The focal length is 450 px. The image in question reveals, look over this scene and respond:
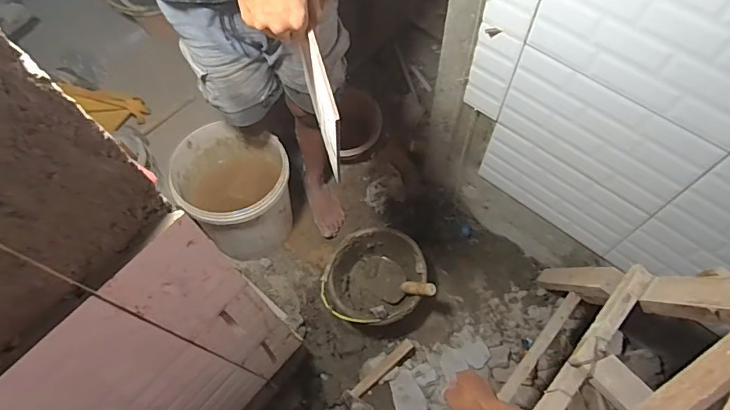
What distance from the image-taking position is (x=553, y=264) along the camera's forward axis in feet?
4.84

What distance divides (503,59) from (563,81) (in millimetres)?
135

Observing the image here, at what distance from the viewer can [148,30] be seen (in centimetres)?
186.6

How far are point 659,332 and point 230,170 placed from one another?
136.4cm

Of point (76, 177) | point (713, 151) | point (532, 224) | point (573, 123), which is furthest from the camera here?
point (532, 224)

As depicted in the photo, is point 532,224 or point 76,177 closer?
point 76,177

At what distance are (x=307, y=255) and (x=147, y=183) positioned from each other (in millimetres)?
1085

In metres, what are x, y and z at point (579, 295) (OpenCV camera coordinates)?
(0.559, 0.236, 1.183)

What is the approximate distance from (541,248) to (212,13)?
1.17 metres

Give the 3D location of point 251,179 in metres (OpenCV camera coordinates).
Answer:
(-0.366, -0.083, 1.456)

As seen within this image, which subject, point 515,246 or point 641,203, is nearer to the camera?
point 641,203

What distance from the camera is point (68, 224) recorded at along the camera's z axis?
0.39 meters

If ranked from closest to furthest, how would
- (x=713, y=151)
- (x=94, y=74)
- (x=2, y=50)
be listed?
(x=2, y=50) → (x=713, y=151) → (x=94, y=74)

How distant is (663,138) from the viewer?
846 millimetres

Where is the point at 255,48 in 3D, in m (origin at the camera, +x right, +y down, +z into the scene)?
(-0.225, -0.320, 0.928)

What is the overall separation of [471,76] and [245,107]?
0.55m

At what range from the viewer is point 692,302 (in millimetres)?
688

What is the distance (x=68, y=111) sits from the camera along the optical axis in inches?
13.21

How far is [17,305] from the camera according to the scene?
1.309ft

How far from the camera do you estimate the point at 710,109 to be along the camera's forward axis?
29.64 inches

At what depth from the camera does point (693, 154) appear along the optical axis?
83.0 cm

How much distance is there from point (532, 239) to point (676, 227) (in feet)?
1.63
